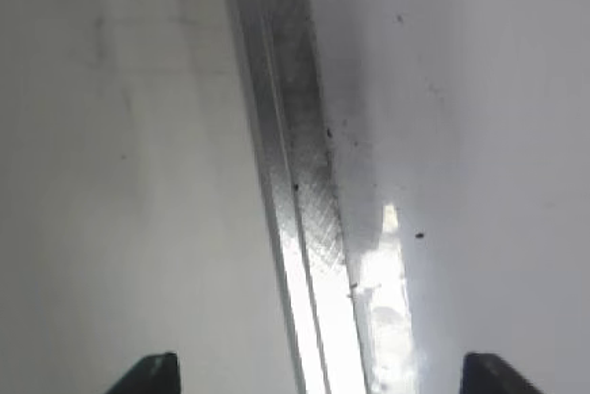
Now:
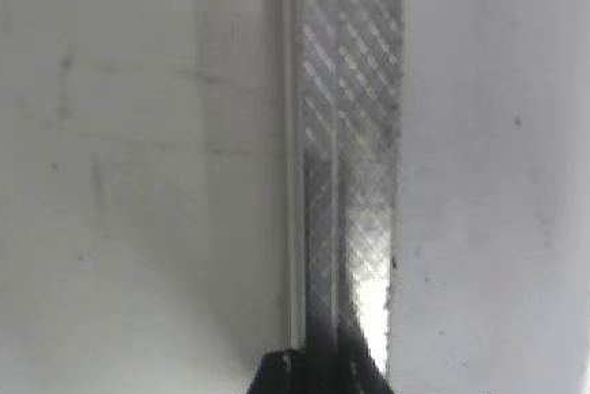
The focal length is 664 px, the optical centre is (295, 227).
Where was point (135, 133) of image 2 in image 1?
[148, 66]
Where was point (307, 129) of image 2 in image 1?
[257, 49]
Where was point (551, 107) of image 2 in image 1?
[428, 14]
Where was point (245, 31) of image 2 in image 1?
out of view
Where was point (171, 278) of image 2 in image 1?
[183, 166]
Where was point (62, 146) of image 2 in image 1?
[103, 80]
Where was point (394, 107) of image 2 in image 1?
[315, 27]
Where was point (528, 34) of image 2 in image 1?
out of view
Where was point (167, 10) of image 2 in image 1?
out of view
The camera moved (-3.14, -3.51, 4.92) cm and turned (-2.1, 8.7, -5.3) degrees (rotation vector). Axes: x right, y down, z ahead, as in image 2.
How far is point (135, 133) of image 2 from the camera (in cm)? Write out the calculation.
Same point in image 1: (148, 66)
Lens distortion: small
With the camera's turn undone = (148, 66) rotated by (2.1, -8.7, 5.3) degrees = (54, 13)
Disparity in y = 13 - 133 = -120 px
Pixels from centre = 13 - 227 = -214 px
Depth = (focal length · move down - pixels from centre · move ahead) / disparity = (664 · (-3.51) - (-214) · 4.92) / (-120) = (-2330.64 - (-1052.88)) / (-120) = -1277.76 / (-120) = 10.6 cm
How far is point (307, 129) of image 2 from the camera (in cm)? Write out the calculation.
Same point in image 1: (257, 49)
Lens distortion: small
With the camera's turn undone = (257, 49) rotated by (2.1, -8.7, 5.3) degrees = (172, 11)
Disparity in x = 172 - 307 = -135 px
Pixels from centre = 172 - 295 = -123 px
Depth = (focal length · move right - pixels from centre · move ahead) / disparity = (664 · (-3.14) - (-123) · 4.92) / (-135) = (-2084.96 - (-605.16)) / (-135) = -1479.8 / (-135) = 11.0 cm
